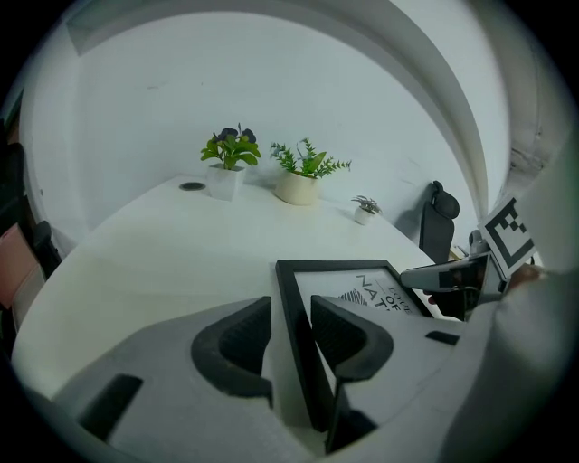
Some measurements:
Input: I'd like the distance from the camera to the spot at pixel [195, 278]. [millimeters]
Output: 119 millimeters.
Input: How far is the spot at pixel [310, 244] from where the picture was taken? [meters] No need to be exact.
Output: 0.23 meters.
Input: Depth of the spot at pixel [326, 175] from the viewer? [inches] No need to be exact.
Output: 18 inches.
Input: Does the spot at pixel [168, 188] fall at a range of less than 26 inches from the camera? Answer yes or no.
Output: Yes.
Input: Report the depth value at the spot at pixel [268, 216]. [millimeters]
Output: 271 millimeters.
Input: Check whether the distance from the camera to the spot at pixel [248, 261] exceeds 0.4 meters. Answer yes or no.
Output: No.
